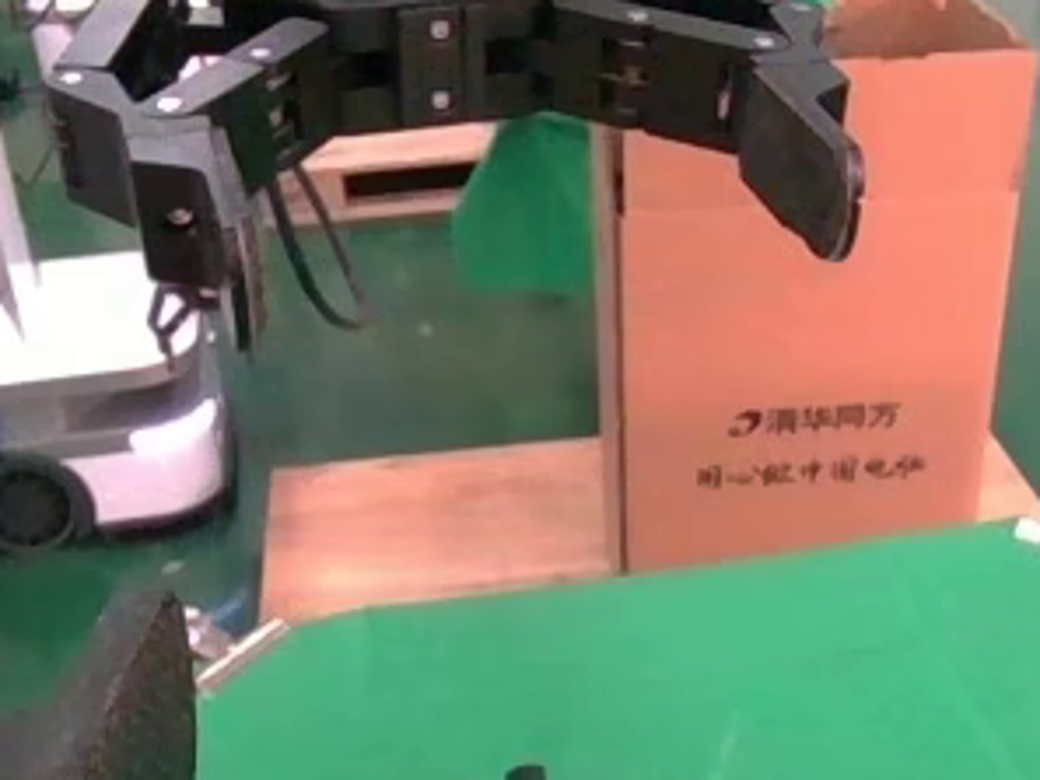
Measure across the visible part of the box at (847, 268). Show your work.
Real size: about 43.0 cm
Endpoints: (600, 279), (1010, 262)
Apparent size = sqrt((1010 - 600)^2 + (279 - 262)^2) = 410 px
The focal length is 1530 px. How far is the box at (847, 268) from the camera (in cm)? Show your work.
Depth = focal length * real size / apparent size = 1530 * 43.0 / 410 = 160.5 cm
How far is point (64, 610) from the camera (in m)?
2.242
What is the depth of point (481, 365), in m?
2.754
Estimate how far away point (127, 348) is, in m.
2.257
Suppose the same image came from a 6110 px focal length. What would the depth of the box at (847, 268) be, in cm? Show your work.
Depth = focal length * real size / apparent size = 6110 * 43.0 / 410 = 640.8 cm
